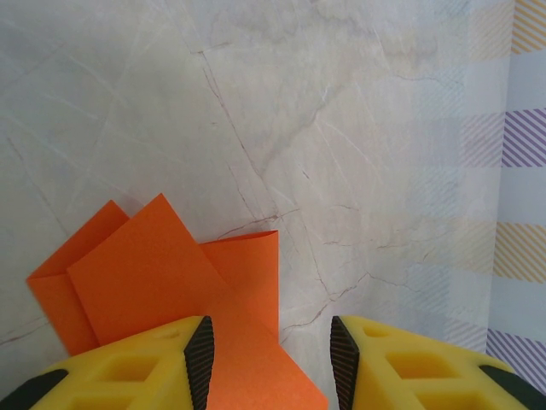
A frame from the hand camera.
The camera sees point column 283, row 231 at a depth of 124 millimetres.
Of point column 95, row 291 and point column 369, row 74, the one with the larger depth is point column 369, row 74.
From point column 110, row 20 to point column 369, row 74 it is 127 millimetres.
